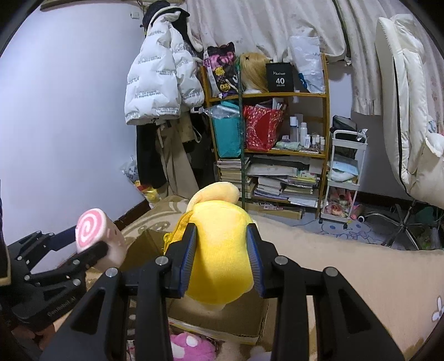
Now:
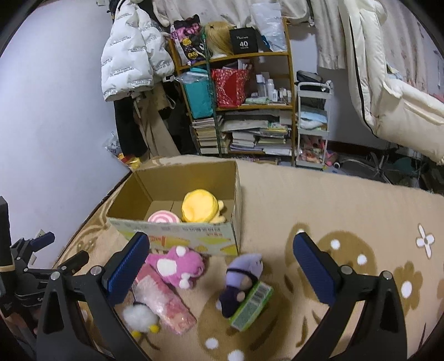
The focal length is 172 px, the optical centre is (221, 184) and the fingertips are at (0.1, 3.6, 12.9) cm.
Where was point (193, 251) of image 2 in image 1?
[206, 340]
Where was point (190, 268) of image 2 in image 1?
[201, 360]
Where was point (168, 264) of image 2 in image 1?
[176, 349]
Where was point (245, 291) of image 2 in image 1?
out of view
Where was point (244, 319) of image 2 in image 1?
out of view
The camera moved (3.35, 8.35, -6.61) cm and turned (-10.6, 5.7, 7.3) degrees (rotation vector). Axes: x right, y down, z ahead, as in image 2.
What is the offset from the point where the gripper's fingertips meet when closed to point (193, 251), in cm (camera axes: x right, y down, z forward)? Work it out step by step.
In image 1: (206, 340)
Lens distortion: too large to triangulate
Depth ≈ 27.2 cm
Right of the camera ≈ -4.7 cm
Down from the camera ≈ 11.3 cm
From the fingertips = (right, down, depth) − fingertips = (-4.7, 11.3, 27.2) − (0.1, 3.6, 12.9) = (-4.8, 7.7, 14.3) cm
If I closed now, would that point be between the fingertips? no
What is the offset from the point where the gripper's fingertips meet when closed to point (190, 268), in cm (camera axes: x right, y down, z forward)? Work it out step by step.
In image 1: (201, 360)
Lens distortion: too large to triangulate
Depth ≈ 24.8 cm
Right of the camera ≈ -4.9 cm
Down from the camera ≈ 13.4 cm
From the fingertips = (right, down, depth) − fingertips = (-4.9, 13.4, 24.8) − (0.1, 3.6, 12.9) = (-5.0, 9.8, 11.9) cm
If I closed now, would that point be between the fingertips? no
